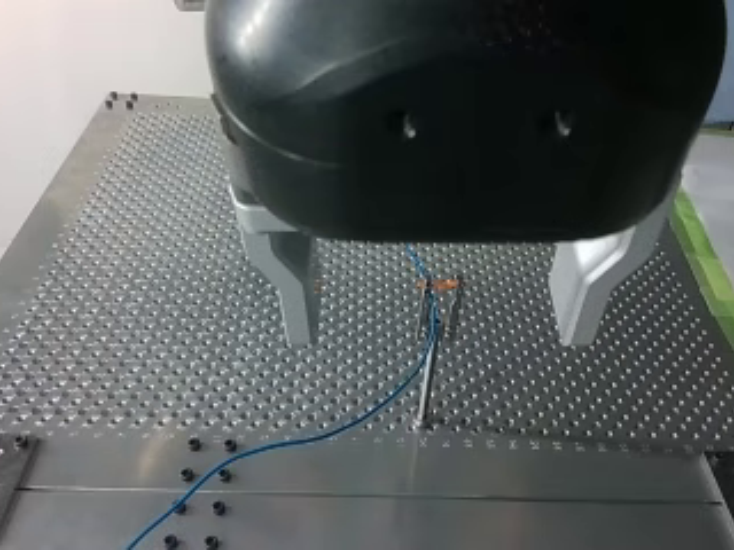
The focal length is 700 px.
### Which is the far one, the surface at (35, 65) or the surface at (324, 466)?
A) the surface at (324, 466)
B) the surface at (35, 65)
B

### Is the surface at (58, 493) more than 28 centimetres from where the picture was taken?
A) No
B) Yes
B

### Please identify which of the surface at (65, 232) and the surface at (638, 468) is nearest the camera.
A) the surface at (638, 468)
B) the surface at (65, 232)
A

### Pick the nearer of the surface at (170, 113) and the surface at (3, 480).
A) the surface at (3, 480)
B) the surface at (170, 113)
A

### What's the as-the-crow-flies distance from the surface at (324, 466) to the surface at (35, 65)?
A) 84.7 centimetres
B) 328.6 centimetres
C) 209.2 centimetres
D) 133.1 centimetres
D

